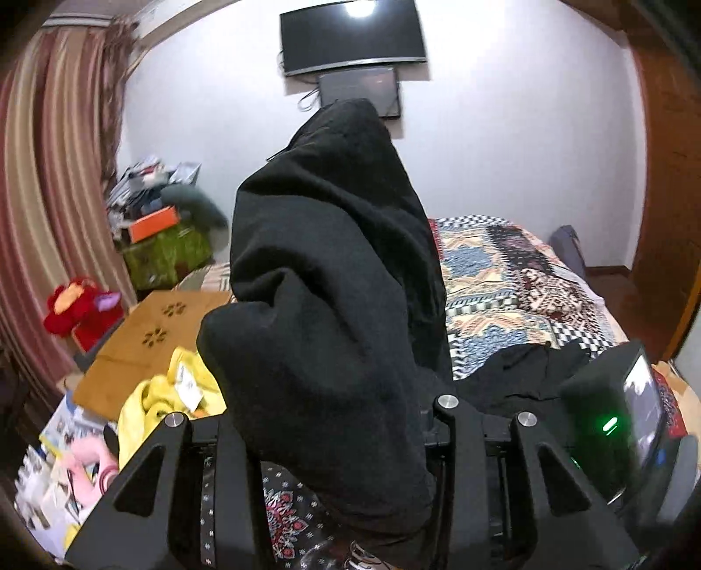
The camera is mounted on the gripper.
Ranking the wooden lap table seen at (148, 342) and the yellow garment seen at (171, 399) by depth, the farther comes out as the wooden lap table.
The spot at pixel (539, 318) and the large black garment seen at (332, 280) differ in depth, and the closer of them is the large black garment seen at (332, 280).
Looking at the spot at pixel (226, 187) and the spot at pixel (468, 154), what sits nearer the lens is the spot at pixel (468, 154).
Along the optical axis, the spot at pixel (558, 230) lies beyond the spot at pixel (534, 390) by 38.3 inches.
In camera coordinates, the spot at pixel (484, 348) has a depth of 13.0 inches.
